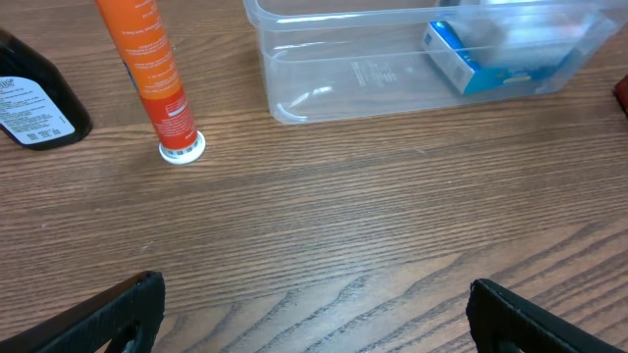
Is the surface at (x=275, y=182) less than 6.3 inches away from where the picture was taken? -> No
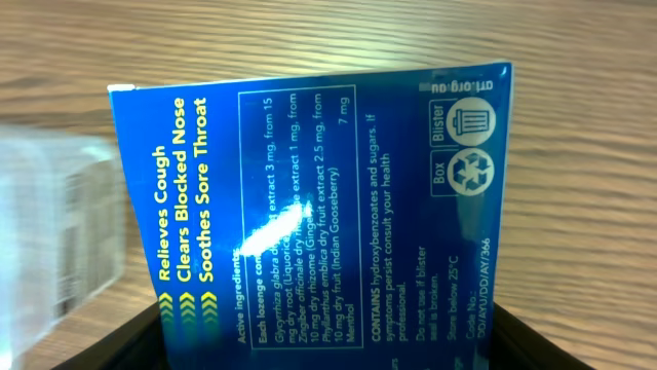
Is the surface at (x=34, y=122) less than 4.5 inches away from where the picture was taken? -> No
